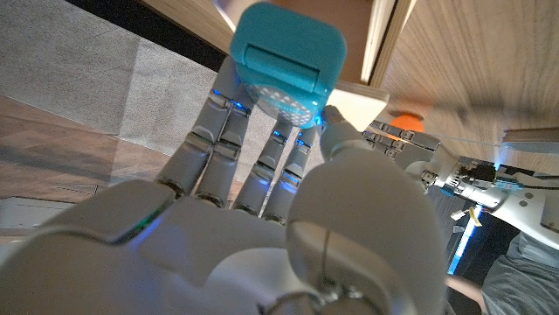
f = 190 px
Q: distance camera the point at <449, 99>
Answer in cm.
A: approx. 34.4 cm
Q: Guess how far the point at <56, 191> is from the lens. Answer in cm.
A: approx. 37.8 cm
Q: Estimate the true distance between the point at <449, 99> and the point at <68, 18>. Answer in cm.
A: approx. 67.4 cm
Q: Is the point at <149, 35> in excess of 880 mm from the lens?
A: nope
